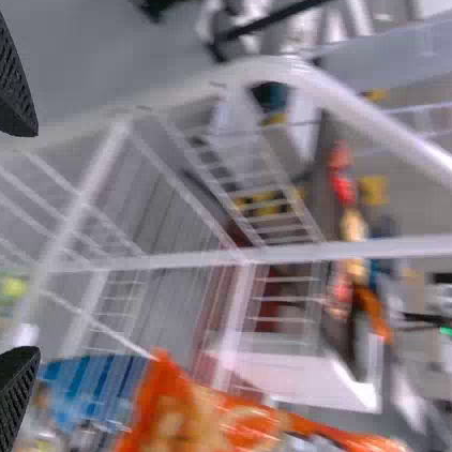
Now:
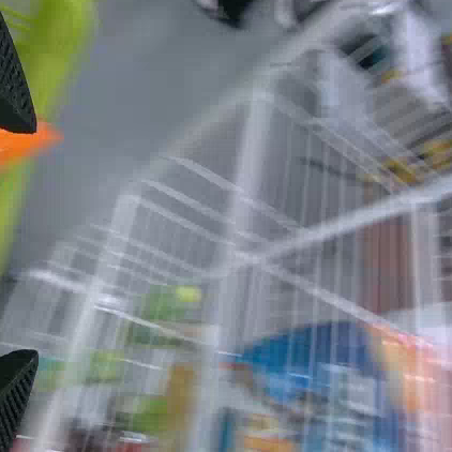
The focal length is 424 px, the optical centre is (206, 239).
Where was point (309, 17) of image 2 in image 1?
[228, 41]
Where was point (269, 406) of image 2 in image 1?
[51, 430]
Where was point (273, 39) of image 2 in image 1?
[187, 45]
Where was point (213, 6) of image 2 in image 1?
out of view
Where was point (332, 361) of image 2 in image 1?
[124, 396]
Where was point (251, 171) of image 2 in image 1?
[81, 208]
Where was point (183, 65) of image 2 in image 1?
[88, 38]
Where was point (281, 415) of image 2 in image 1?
[59, 441]
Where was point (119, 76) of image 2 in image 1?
[12, 23]
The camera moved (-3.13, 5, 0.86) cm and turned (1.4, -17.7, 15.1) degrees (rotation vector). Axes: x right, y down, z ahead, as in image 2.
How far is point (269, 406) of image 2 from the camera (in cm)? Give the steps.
Match in image 1: (51, 430)
Lens distortion: small
With the camera's turn undone = (51, 430) rotated by (-1.4, 17.7, -15.1) degrees = (240, 450)
Shift in y = 450 - 406 = 44 px
Pixels from centre = 450 - 239 = 211 px
Depth = (focal length * move down - pixels from centre * move ahead) / shift = (424 * 5 - 211 * 0.86) / 44 = (2120 - 181.46) / 44 = 1938.54 / 44 = 44.1 cm
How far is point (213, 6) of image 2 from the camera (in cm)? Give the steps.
Match in image 1: out of view, so can't triangulate
Estimated depth ~ 190.4 cm
